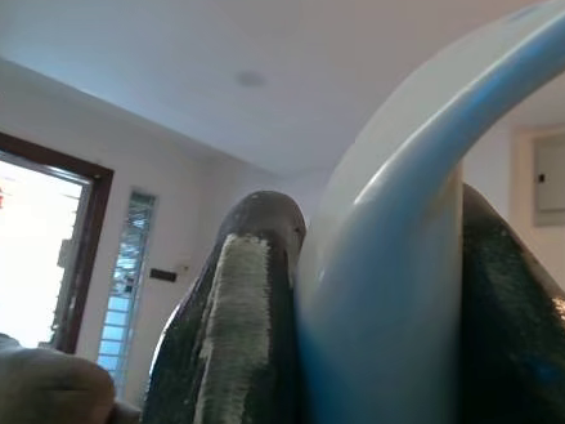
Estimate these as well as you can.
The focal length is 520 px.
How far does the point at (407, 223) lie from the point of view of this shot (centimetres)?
5.8 centimetres.

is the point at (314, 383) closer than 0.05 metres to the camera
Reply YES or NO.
NO.

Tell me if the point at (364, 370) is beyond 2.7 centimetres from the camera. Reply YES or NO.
YES.

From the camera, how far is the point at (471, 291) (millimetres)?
63 millimetres.

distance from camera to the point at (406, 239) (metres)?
0.058 metres.

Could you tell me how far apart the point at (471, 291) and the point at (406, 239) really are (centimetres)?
1.2 centimetres.

